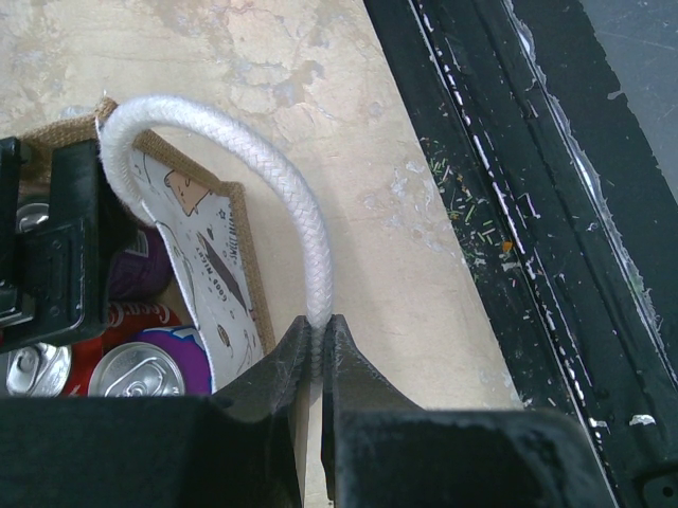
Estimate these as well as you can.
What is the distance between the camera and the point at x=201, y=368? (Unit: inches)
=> 9 inches
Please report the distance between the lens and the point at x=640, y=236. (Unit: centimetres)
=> 29 centimetres
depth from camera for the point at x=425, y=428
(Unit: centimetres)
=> 3 centimetres
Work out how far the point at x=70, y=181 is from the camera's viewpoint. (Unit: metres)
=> 0.19 metres
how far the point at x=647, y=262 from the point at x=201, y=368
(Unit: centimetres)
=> 30 centimetres
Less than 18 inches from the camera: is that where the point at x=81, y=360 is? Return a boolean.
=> True
